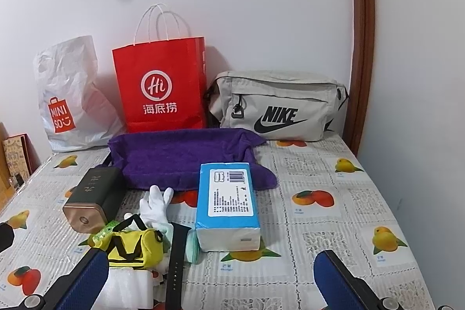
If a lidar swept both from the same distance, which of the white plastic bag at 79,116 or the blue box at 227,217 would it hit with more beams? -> The white plastic bag
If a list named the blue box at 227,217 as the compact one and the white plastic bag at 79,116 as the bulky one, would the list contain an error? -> No
